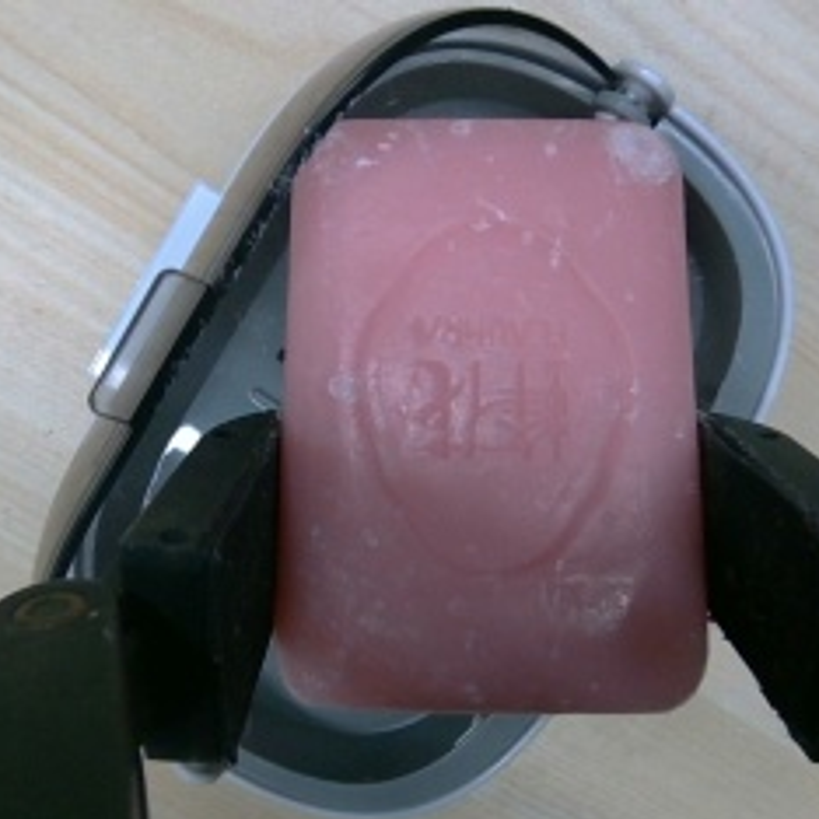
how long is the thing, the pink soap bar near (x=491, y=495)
It comes to about 7.0 centimetres.
